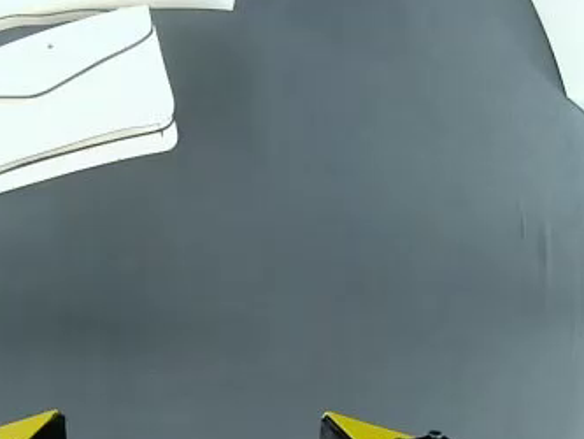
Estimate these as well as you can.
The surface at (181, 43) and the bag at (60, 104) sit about 15.2 centimeters from each other.
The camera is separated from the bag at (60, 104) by 23.0 centimeters.
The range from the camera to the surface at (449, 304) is 36.7 centimeters.
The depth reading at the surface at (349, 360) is 32.8 centimeters.
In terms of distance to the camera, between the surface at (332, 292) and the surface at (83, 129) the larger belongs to the surface at (332, 292).
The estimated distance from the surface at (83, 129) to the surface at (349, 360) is 29.9 centimeters.
